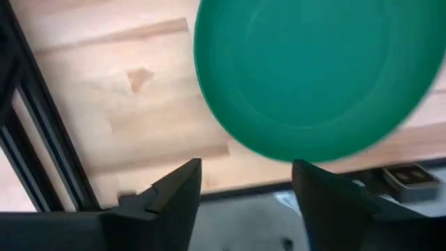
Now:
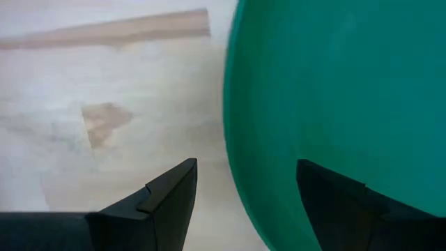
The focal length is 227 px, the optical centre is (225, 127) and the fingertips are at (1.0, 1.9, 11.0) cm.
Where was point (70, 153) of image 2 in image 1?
[121, 97]
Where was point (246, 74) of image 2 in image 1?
[205, 48]
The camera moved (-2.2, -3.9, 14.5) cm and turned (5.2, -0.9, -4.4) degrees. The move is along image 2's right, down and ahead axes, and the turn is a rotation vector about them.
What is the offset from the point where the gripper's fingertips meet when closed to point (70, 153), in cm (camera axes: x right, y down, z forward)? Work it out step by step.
Same point in image 1: (121, 97)
Lens distortion: small
Corrected for the turn = (121, 97) rotated by (-5.2, 0.9, 4.4) degrees = (128, 110)
Disparity in x = 128 − 70 = 58 px
Pixels from centre = 128 − 225 = -97 px
Depth = (focal length × move right − pixels from centre × move ahead) ÷ disparity = (227 × (-2.2) − (-97) × 14.5) ÷ 58 = (-499.4 − (-1406.5)) ÷ 58 = 907.1 ÷ 58 = 15.6 cm
Right of the camera ≈ -10.8 cm
Down from the camera ≈ 1.8 cm
Offset = (right, down, depth) − fingertips = (-10.8, 1.8, 15.6) − (1.0, 1.9, 11.0) = (-11.8, -0.1, 4.6) cm
Is that point where the fingertips would close? no
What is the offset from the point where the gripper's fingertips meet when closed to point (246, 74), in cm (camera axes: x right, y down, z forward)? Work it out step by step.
Same point in image 1: (205, 48)
Lens distortion: small
Corrected for the turn = (205, 48) rotated by (-5.2, 0.9, 4.4) degrees = (214, 69)
Disparity in x = 214 − 246 = -32 px
Pixels from centre = 214 − 225 = -11 px
Depth = (focal length × move right − pixels from centre × move ahead) ÷ disparity = (227 × (-2.2) − (-11) × 14.5) ÷ (-32) = (-499.4 − (-159.5)) ÷ (-32) = -339.9 ÷ (-32) = 10.6 cm
Right of the camera = (x − centre x) × depth ÷ focal length = (246 − 225) × 10.6 ÷ 227 = 1.0 cm
Down from the camera = (y − centre y) × depth ÷ focal length = (74 − 127) × 10.6 ÷ 227 = -2.5 cm
Offset = (right, down, depth) − fingertips = (1.0, -2.5, 10.6) − (1.0, 1.9, 11.0) = (0.0, -4.4, -0.4) cm
Is that point where the fingertips would close? no
